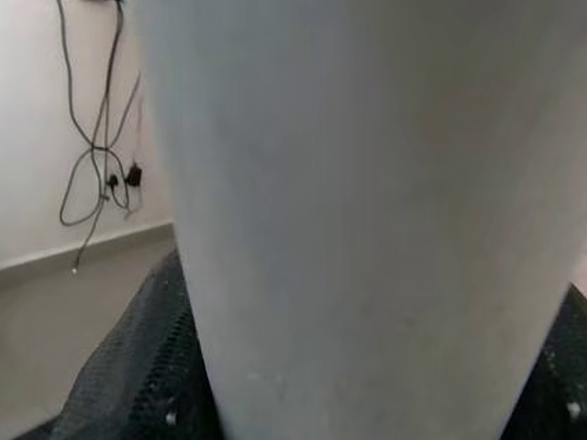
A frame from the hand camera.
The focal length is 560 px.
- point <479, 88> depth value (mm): 42
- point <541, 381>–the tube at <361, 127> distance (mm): 39
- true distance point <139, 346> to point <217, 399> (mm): 11
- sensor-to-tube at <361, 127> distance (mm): 44
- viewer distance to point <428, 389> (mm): 55
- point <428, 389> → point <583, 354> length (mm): 22
